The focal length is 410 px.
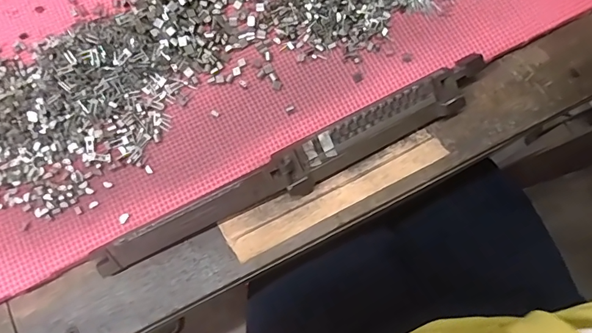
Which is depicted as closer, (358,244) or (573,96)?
(573,96)

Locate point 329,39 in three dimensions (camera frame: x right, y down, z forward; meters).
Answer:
(0.027, -0.100, 0.324)

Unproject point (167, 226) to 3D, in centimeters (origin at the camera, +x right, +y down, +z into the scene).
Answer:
(-8.8, 4.1, 28.4)

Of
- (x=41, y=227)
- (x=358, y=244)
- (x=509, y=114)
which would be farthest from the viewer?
(x=358, y=244)

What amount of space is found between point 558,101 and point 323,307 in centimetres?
30.0

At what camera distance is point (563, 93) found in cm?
32.9

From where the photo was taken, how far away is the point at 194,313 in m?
0.939

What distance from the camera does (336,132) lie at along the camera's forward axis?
0.297 m

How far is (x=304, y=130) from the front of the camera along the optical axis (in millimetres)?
308

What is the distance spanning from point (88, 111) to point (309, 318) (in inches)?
11.87

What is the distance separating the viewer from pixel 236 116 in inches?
12.30

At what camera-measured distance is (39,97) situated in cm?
30.4

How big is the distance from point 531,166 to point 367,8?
392 millimetres

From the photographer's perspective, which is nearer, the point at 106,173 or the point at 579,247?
the point at 106,173

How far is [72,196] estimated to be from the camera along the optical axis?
294 millimetres

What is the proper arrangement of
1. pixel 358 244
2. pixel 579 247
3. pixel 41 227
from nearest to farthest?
1. pixel 41 227
2. pixel 358 244
3. pixel 579 247

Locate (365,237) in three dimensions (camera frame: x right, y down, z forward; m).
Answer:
(0.079, 0.081, 0.473)

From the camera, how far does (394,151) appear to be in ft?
1.044

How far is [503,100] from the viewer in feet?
1.079

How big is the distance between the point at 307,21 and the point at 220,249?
188mm

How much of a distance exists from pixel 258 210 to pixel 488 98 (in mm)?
203

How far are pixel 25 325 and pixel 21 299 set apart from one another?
0.019m

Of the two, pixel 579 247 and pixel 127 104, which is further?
pixel 579 247
